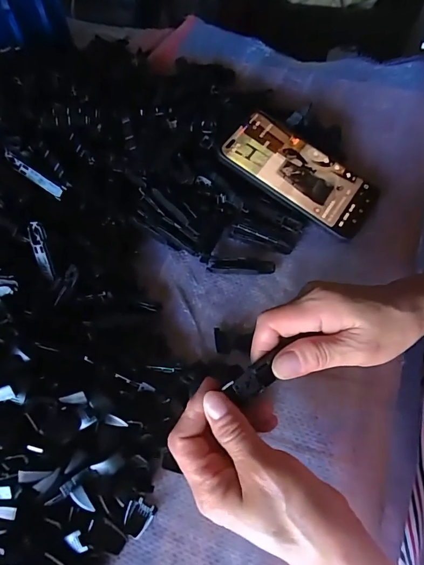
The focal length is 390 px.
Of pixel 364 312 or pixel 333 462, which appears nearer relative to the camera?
pixel 364 312

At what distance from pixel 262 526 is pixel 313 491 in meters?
0.03

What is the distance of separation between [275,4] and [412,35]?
0.41 m

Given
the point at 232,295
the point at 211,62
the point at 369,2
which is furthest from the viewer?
the point at 369,2

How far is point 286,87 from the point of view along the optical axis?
0.52 meters

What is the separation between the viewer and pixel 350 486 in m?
0.28

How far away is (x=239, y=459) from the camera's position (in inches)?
8.54

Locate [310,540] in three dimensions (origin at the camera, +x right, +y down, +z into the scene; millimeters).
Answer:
(50, 132, 196)

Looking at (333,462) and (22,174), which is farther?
(22,174)

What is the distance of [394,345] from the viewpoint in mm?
245

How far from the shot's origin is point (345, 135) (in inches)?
18.07

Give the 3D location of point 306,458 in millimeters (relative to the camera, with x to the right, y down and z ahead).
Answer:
(71, 133, 291)

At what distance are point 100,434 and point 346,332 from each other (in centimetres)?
19.4

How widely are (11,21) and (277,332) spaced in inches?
19.45

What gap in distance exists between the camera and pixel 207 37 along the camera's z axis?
0.57 meters

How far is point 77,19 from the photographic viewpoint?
2.191 ft

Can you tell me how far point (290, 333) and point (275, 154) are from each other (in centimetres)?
22.7

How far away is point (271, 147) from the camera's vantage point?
407mm

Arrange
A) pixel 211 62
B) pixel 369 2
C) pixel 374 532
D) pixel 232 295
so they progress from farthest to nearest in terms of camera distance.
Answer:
pixel 369 2 → pixel 211 62 → pixel 232 295 → pixel 374 532

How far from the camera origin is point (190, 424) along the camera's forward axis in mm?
234

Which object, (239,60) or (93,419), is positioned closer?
(93,419)

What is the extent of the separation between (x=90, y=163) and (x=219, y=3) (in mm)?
917

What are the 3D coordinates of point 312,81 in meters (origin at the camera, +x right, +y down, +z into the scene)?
(0.139, -0.278, 0.531)
